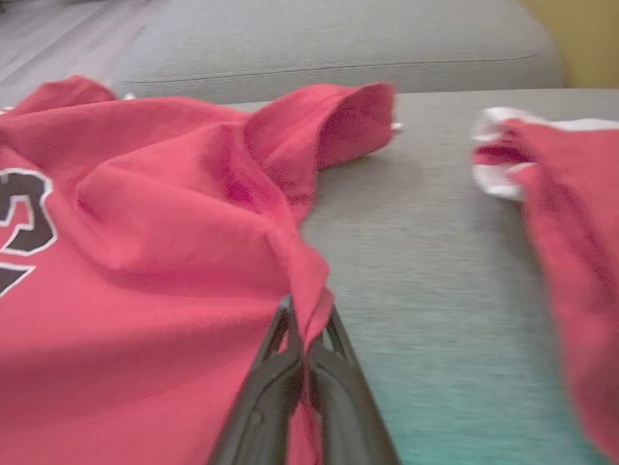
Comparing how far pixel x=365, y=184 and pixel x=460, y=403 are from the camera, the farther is pixel x=365, y=184.
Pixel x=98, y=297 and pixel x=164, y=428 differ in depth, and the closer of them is pixel x=164, y=428.
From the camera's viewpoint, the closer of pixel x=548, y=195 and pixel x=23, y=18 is pixel x=548, y=195.
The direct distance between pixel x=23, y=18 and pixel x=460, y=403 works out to 285.3cm.
